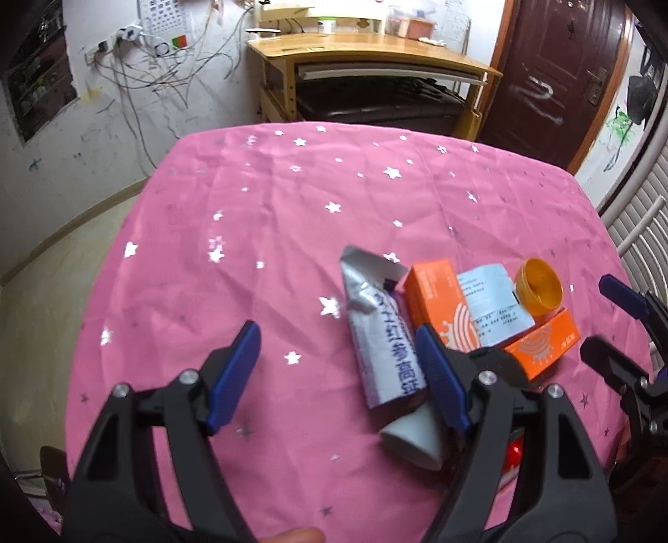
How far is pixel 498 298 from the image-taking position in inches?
5.83

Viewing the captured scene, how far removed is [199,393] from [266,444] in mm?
69

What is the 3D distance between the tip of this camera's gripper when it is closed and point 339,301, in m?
0.031

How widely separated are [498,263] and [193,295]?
0.233 m

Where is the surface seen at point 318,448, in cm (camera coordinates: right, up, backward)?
(-1.0, -9.7, -11.0)

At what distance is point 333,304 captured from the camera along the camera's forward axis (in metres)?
0.158

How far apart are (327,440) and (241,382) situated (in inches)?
2.40

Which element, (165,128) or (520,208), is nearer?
(520,208)

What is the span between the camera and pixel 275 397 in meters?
0.125

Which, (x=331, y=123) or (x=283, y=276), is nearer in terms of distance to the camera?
(x=283, y=276)

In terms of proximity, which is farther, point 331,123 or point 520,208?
point 331,123

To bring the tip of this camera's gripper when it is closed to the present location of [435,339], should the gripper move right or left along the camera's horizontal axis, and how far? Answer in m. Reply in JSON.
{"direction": "right", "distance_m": 0.042}

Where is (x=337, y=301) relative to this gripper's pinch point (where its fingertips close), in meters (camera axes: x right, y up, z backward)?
(0.000, 0.012, -0.029)

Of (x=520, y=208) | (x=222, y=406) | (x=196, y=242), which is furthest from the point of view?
(x=520, y=208)

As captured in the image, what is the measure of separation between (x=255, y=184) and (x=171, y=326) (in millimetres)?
141

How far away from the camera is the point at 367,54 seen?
71.6 centimetres

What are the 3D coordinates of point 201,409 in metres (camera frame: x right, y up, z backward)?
(-0.042, -0.045, -0.062)

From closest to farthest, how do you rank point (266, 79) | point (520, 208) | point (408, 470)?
point (408, 470), point (520, 208), point (266, 79)

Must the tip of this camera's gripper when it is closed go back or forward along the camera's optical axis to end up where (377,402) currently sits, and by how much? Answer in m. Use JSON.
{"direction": "back", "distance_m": 0.027}

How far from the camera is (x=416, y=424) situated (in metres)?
0.091

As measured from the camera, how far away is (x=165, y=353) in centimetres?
13.1

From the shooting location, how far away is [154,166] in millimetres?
1329

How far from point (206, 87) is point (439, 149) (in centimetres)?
151.5

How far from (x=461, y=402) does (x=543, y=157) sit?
6.819 ft

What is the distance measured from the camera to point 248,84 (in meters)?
1.192

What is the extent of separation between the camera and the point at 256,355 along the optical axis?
4.43 inches

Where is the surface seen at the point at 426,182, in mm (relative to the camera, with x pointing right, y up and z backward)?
(86, 79, -229)
